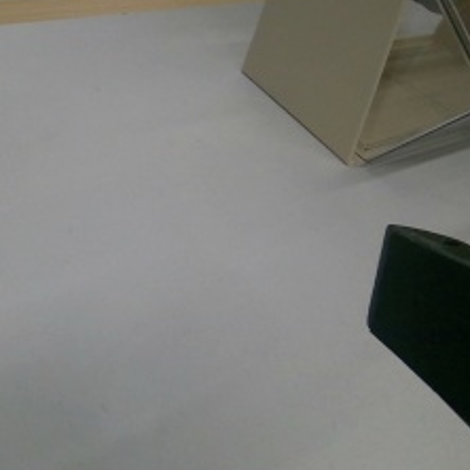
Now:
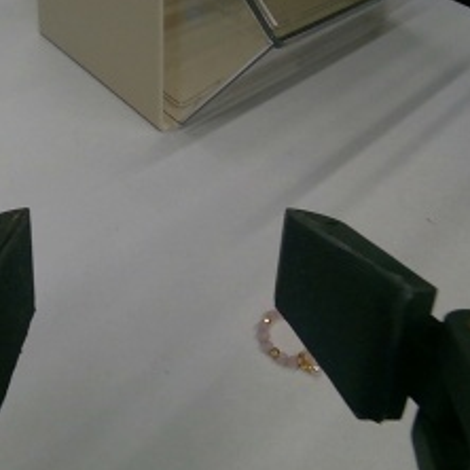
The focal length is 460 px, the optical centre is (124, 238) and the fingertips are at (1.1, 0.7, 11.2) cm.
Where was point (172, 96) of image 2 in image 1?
[359, 139]
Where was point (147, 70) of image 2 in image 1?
[350, 112]
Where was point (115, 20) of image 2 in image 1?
[330, 68]
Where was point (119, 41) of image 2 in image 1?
[328, 85]
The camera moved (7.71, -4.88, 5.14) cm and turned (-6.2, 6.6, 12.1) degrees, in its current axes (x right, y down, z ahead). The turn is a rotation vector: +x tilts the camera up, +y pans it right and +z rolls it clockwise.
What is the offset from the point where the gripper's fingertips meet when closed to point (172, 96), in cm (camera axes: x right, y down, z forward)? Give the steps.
Same point in image 1: (359, 139)
Lens distortion: small
Without the rotation = (359, 139) rotated by (6.2, -6.6, -12.1) degrees = (272, 50)
Shift in x = 272 - 172 = 100 px
Pixels from centre = 272 - 124 = 148 px
Depth = (focal length × move right - pixels from centre × move ahead) / shift = (460 × 7.71 - 148 × 5.14) / 100 = (3546.6 - 760.72) / 100 = 2785.88 / 100 = 27.9 cm
Right of the camera = (x - centre x) × depth / focal length = (172 - 124) × 27.9 / 460 = 2.9 cm
Down from the camera = (y - centre y) × depth / focal length = (96 - 238) × 27.9 / 460 = -8.6 cm
Offset = (right, down, depth) - fingertips = (2.9, -8.6, 27.9) - (1.1, 0.7, 11.2) = (1.8, -9.3, 16.7) cm
Between the fingers? no
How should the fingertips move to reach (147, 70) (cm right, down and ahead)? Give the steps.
Same point in image 1: (350, 112)
Lens distortion: small
Without the rotation = (350, 112) rotated by (6.2, -6.6, -12.1) degrees = (260, 24)
Shift in x = 260 - 147 = 113 px
Pixels from centre = 260 - 124 = 136 px
Depth = (focal length × move right - pixels from centre × move ahead) / shift = (460 × 7.71 - 136 × 5.14) / 113 = (3546.6 - 699.04) / 113 = 2847.56 / 113 = 25.2 cm
Right of the camera = (x - centre x) × depth / focal length = (147 - 124) × 25.2 / 460 = 1.3 cm
Down from the camera = (y - centre y) × depth / focal length = (70 - 238) × 25.2 / 460 = -9.2 cm
Offset = (right, down, depth) - fingertips = (1.3, -9.2, 25.2) - (1.1, 0.7, 11.2) = (0.2, -9.9, 14.0) cm
Between the fingers? no
